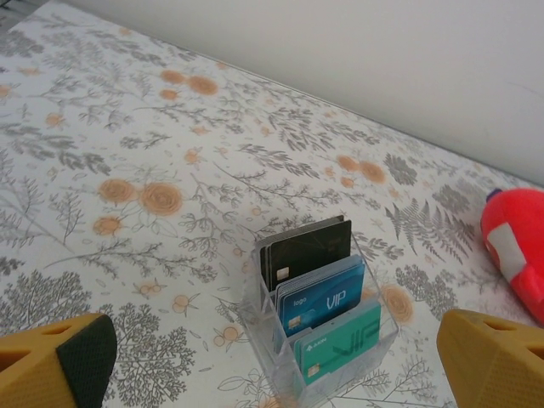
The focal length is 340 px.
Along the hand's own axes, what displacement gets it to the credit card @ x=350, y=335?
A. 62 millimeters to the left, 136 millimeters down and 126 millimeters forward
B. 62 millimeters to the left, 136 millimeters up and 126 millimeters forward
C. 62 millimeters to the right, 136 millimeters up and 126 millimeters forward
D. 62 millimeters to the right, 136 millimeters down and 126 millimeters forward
D
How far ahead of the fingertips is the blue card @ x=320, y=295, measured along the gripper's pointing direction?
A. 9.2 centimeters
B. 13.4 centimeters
B
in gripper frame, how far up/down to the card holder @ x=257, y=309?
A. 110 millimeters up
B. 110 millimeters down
B
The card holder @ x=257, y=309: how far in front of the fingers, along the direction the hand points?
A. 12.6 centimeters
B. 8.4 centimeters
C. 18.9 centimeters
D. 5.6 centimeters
A
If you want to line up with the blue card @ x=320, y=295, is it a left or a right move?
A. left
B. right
B
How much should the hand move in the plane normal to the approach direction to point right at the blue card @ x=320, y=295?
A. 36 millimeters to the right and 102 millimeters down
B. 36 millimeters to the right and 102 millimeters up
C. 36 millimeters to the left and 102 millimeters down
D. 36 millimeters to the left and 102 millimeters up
A
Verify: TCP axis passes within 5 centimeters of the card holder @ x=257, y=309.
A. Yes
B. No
B
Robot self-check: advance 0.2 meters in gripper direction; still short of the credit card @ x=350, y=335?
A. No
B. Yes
A
